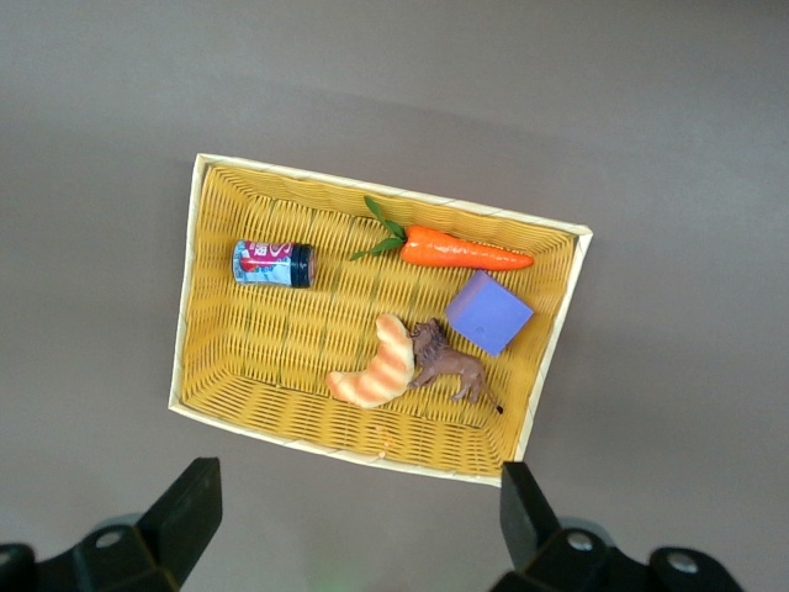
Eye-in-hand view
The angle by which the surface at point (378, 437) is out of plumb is 27°.
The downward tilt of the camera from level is 78°.
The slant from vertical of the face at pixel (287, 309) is 87°.
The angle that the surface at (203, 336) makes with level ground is 69°.
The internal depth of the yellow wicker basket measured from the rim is 62 millimetres.
